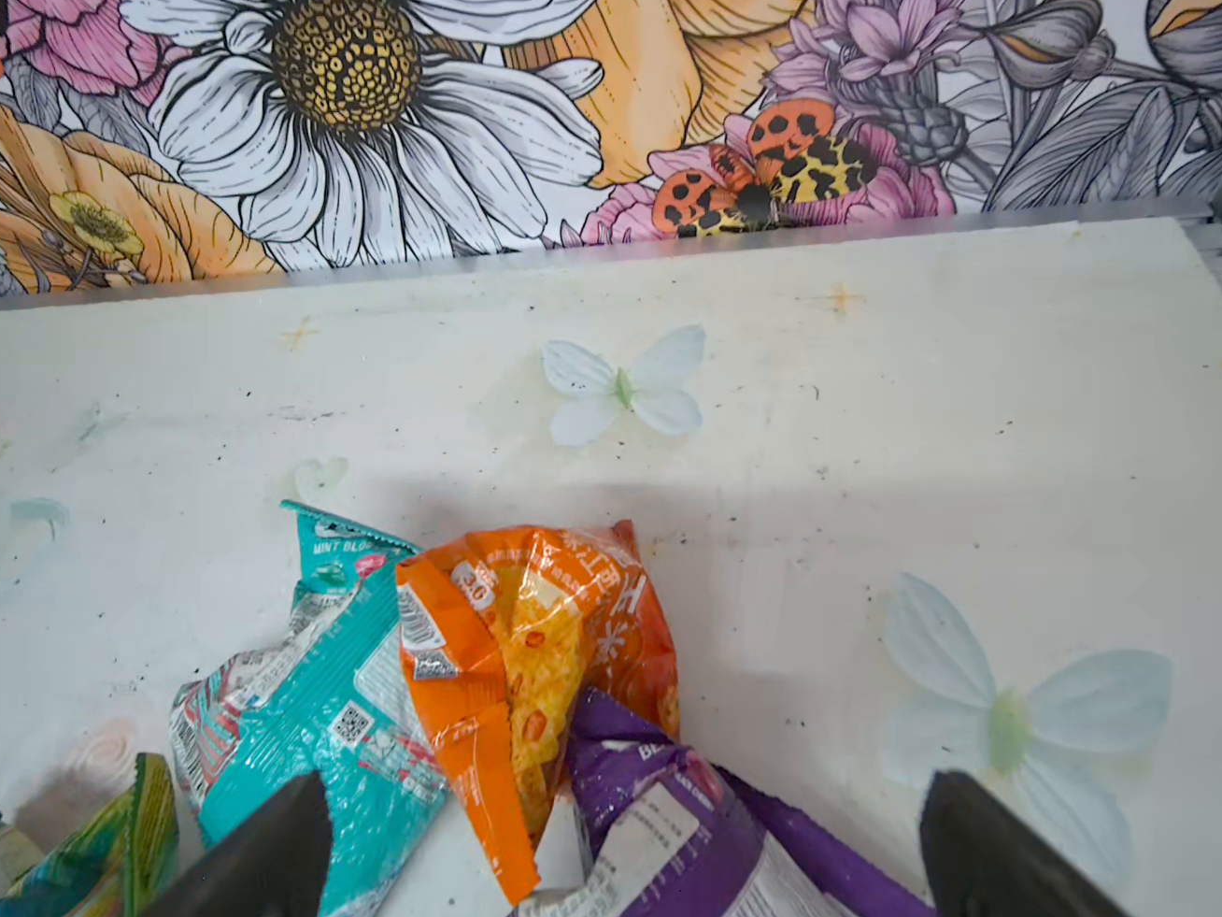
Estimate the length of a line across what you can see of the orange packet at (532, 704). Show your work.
Real size ≈ 9.2 cm
Edges: (431, 741), (673, 653)
Apparent size = √((673 - 431)² + (741 - 653)²) = 258 px
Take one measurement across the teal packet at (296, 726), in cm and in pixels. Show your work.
Real size ≈ 9.8 cm
Edges: (207, 677), (440, 806)
Apparent size = √((440 - 207)² + (806 - 677)²) = 266 px
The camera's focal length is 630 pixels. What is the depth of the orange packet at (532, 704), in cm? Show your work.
Depth = focal length × real size / apparent size = 630 × 9.2 / 258 = 22.5 cm
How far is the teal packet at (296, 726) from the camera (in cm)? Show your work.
Depth = focal length × real size / apparent size = 630 × 9.8 / 266 = 23.2 cm
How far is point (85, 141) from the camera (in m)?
0.458
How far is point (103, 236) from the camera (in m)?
0.524
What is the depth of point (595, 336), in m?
0.404
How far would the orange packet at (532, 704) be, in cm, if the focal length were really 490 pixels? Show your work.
Depth = focal length × real size / apparent size = 490 × 9.2 / 258 = 17.5 cm
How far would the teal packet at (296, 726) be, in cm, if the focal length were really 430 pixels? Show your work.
Depth = focal length × real size / apparent size = 430 × 9.8 / 266 = 15.8 cm
